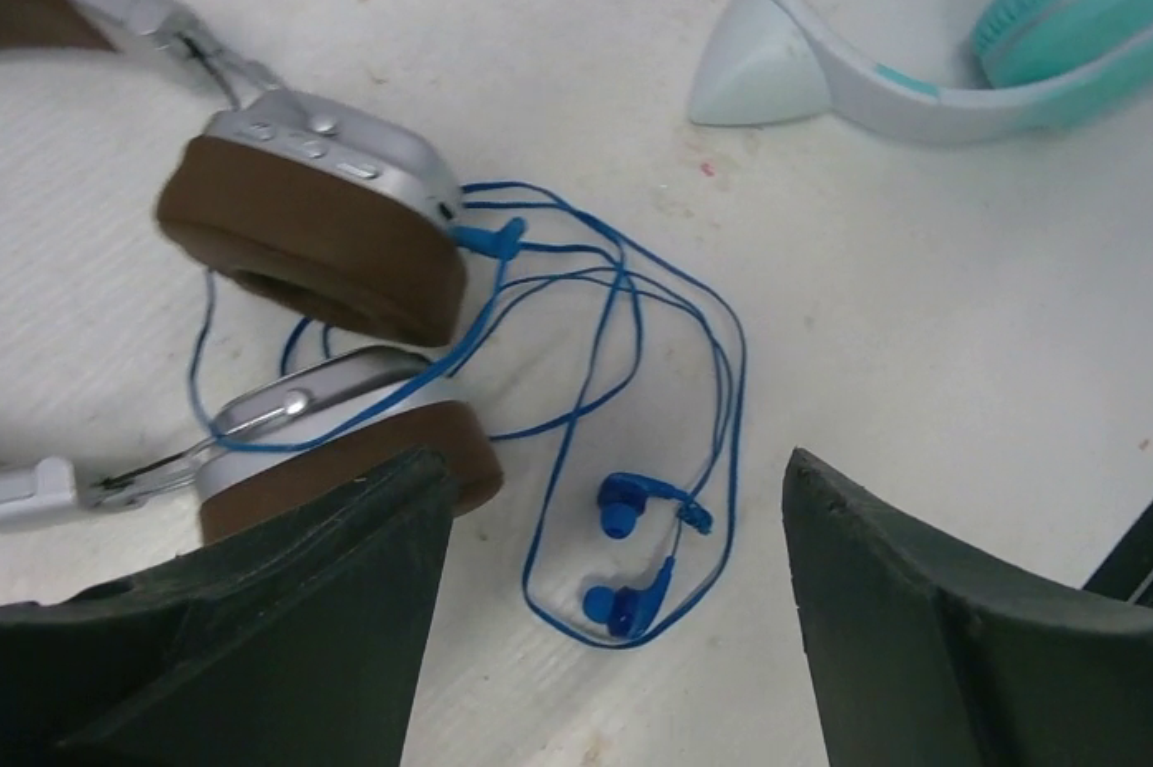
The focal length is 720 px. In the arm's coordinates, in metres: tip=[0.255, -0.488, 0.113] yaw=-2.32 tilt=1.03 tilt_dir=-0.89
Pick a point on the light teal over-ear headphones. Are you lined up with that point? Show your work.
Light teal over-ear headphones: at (1084, 38)
Going straight down, the gripper lands at: (560, 465)
Error right in the image ≈ 0.159 m
Error up in the image ≈ 0.136 m
Image right, in the arm's axes = (cos(yaw), sin(yaw)) = (cos(-2.32), sin(-2.32)) = (-0.681, -0.732)
Image up, in the arm's axes = (-sin(yaw), cos(yaw)) = (0.732, -0.681)
Move = error right * image right + error up * image up = 0.159 * (-0.681, -0.732) + 0.136 * (0.732, -0.681) = (-0.009, -0.209) m
Goal = tip + move = (0.255, -0.488) + (-0.009, -0.209) = (0.246, -0.697) m
Length of the move = sqrt((-0.009)^2 + (-0.209)^2) = 0.209 m
Lined up (within 0.02 m)? 0.209 >= 0.02, so no
